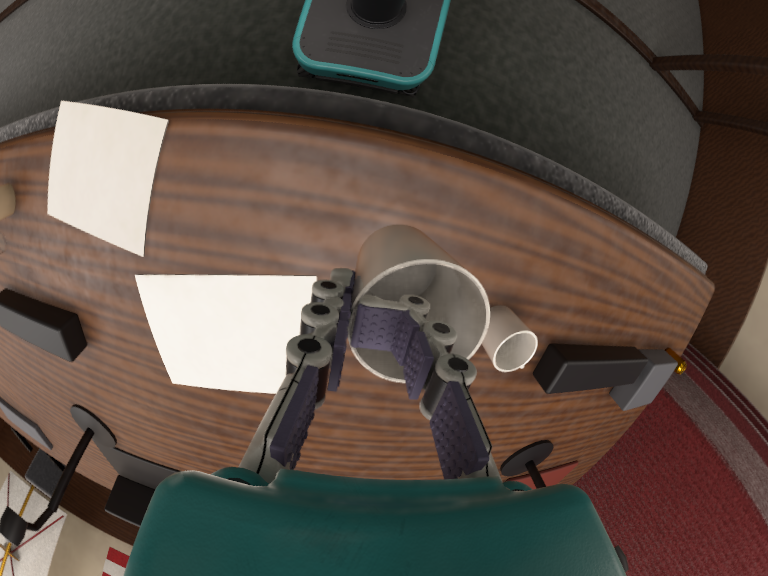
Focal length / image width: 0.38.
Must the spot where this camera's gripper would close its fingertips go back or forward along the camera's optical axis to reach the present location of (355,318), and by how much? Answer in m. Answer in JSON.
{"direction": "back", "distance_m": 0.021}

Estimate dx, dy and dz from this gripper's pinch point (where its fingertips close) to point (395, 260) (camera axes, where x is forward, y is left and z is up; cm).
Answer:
(-2.1, -1.3, 2.2)

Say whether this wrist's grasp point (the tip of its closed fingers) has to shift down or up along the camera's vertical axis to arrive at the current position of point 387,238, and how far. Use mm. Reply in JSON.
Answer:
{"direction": "up", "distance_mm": 38}

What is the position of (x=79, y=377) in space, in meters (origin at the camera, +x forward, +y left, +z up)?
(0.494, 0.899, -0.264)

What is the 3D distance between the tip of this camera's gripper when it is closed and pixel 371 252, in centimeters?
3.2

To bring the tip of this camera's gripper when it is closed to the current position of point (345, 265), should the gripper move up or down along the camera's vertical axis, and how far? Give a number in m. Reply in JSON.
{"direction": "up", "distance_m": 0.045}

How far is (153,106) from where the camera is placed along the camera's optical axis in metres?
0.35

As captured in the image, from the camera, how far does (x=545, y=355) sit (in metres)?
0.60

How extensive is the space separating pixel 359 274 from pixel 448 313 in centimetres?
6.5

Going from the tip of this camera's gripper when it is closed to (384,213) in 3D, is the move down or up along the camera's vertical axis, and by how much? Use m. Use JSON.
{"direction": "up", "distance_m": 0.121}

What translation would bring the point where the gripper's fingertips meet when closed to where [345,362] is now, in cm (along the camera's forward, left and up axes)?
(39.6, 6.6, -13.3)

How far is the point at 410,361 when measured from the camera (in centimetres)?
11.4

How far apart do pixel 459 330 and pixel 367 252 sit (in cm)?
7.0

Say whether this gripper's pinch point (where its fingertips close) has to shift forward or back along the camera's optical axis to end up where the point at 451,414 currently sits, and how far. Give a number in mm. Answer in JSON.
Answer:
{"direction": "back", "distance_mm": 66}

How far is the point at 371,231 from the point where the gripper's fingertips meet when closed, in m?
0.30

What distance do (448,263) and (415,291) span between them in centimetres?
9.7

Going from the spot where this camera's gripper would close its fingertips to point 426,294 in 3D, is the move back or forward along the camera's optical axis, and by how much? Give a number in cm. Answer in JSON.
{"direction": "forward", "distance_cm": 6.5}

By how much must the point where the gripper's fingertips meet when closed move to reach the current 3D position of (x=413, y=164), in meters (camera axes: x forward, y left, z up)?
(0.250, -0.051, 0.190)

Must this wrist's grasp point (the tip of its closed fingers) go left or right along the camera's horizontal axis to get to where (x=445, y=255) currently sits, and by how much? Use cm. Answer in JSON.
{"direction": "right", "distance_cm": 3.8}

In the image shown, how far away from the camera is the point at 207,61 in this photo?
0.79m
